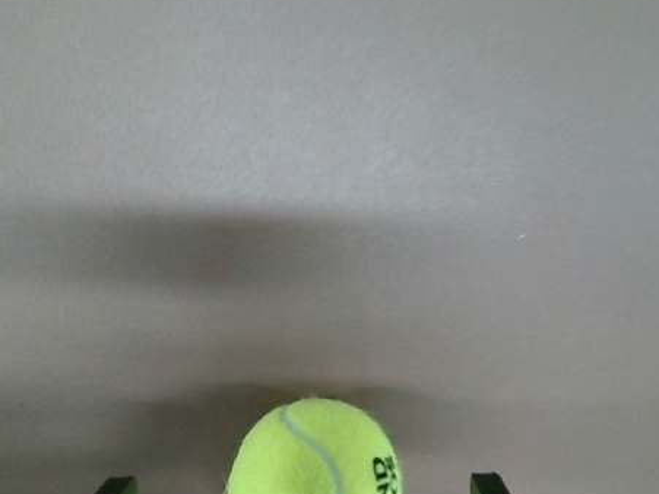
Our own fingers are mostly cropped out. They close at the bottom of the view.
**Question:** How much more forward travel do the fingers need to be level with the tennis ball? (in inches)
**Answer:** Estimated 1.5 inches.

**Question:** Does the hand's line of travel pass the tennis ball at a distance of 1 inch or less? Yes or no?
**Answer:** Yes

